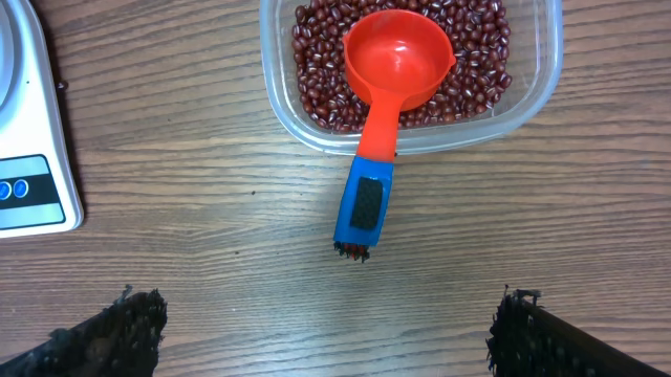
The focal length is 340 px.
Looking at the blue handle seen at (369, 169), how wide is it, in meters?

0.022 m

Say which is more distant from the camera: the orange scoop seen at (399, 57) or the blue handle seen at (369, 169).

the orange scoop

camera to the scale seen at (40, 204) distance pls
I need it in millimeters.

264 mm

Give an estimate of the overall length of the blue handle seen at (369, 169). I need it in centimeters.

4.3 cm

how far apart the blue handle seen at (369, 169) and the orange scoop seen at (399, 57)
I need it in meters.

0.094 m

